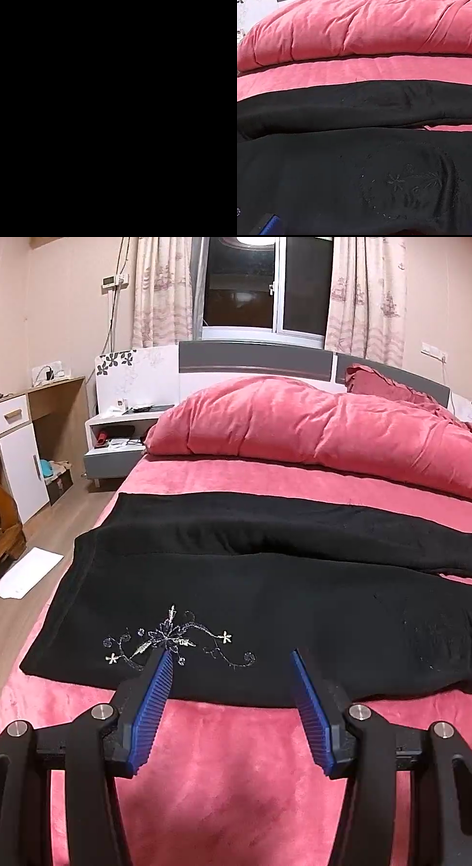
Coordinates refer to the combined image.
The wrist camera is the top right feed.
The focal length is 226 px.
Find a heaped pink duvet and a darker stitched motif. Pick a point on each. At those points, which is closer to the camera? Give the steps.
Heaped pink duvet: pixel (396, 29), depth: about 61.6 cm
Darker stitched motif: pixel (415, 183), depth: about 30.0 cm
Comparison: 30.0 < 61.6
Closer: darker stitched motif
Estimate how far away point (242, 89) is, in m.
0.60
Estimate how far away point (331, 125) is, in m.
0.38
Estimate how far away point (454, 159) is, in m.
0.32
